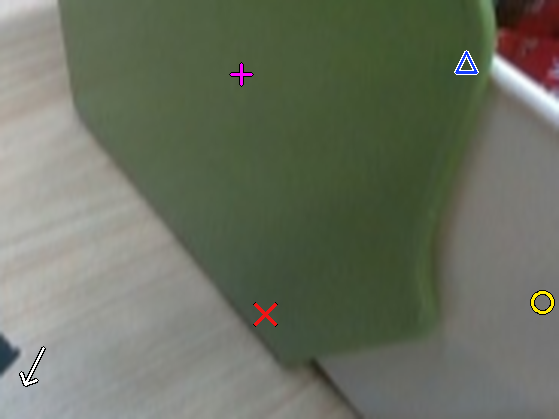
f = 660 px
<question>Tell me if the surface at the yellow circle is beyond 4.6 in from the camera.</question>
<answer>no</answer>
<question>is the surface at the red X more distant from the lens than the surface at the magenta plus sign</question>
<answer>yes</answer>
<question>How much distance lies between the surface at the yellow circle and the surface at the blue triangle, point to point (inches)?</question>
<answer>about 1.3 in</answer>
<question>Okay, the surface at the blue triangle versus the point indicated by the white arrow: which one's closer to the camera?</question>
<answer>the surface at the blue triangle</answer>
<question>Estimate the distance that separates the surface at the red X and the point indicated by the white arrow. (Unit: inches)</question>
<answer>about 2.6 in</answer>
